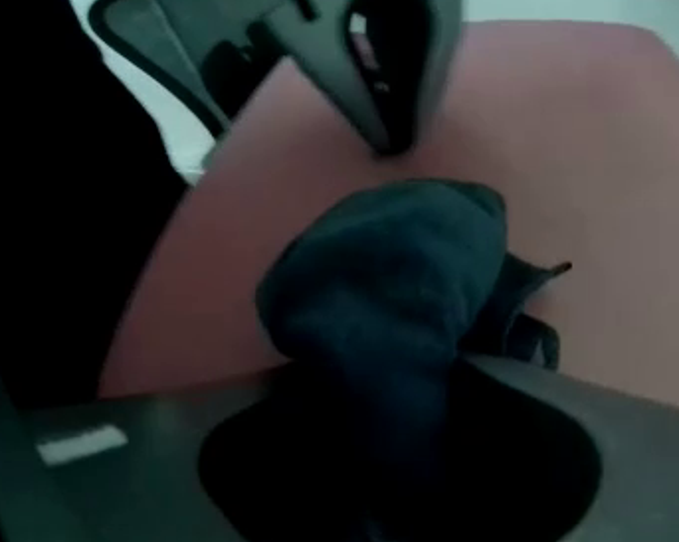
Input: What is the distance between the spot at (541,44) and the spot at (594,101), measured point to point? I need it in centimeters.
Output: about 8.9 cm
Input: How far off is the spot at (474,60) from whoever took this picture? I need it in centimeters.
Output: about 17.5 cm
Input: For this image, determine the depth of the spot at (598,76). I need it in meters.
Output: about 0.129 m
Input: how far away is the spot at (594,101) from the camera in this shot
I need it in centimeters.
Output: about 12.3 cm
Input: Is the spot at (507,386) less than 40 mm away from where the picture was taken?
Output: no
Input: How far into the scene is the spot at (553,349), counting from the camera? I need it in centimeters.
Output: about 10.0 cm
